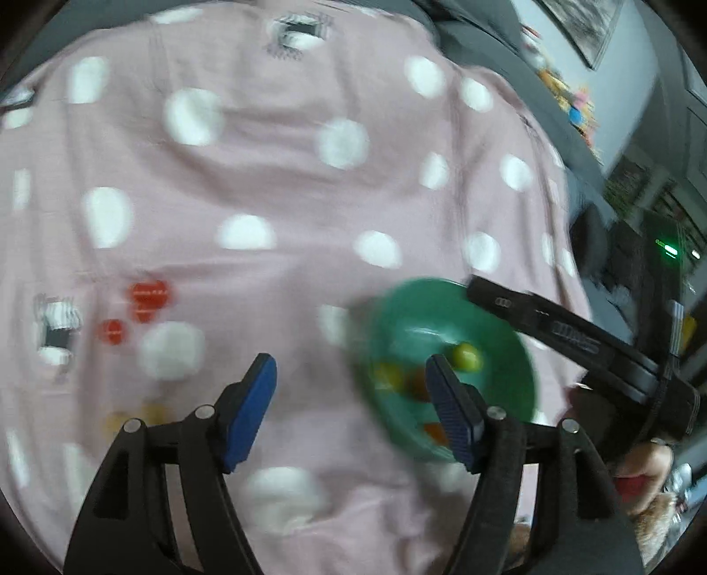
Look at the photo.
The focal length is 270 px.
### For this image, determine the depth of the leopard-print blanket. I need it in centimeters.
No leopard-print blanket in view, so I can't say.

### distance from camera to the spot at <541, 173>, in centimeters?
about 46.2 cm

### how far between the spot at <475, 97> and the spot at <340, 287>
I need it in centimeters.
about 43.6 cm

### Find the bowl. Give the pixel, then the depth in centimeters.
<508, 336>, 29.0 cm

